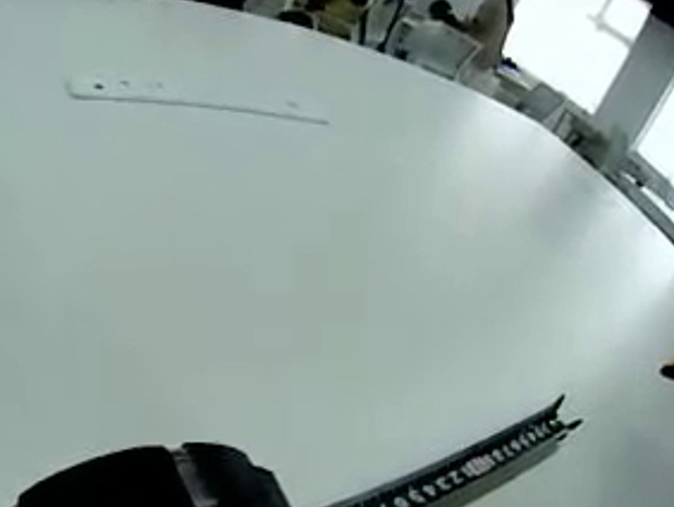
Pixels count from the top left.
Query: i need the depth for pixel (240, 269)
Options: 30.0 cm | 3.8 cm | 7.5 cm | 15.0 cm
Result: 30.0 cm
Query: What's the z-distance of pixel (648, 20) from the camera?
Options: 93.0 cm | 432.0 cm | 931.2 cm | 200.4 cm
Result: 432.0 cm
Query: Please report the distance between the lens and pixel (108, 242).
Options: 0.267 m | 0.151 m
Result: 0.267 m
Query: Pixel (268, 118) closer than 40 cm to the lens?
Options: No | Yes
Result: No
